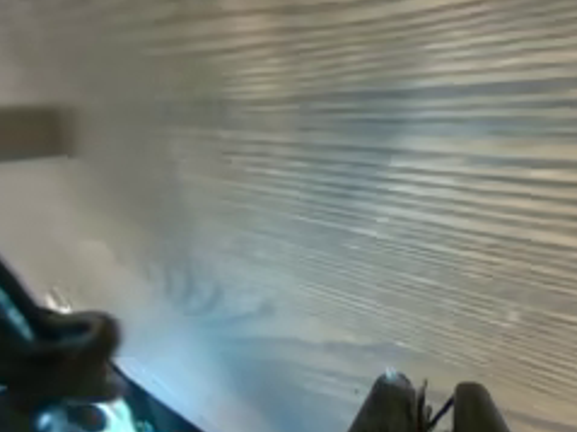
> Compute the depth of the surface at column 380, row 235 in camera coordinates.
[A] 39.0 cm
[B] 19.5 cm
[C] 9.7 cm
[B] 19.5 cm
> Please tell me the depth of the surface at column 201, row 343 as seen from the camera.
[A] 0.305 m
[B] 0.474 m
[B] 0.474 m
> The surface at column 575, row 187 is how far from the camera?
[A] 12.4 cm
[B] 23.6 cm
[A] 12.4 cm
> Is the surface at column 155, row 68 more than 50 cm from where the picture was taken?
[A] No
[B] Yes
[A] No
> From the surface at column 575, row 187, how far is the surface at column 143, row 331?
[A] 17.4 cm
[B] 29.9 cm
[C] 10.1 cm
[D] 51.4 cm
[D] 51.4 cm
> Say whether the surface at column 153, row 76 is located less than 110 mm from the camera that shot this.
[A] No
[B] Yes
[A] No
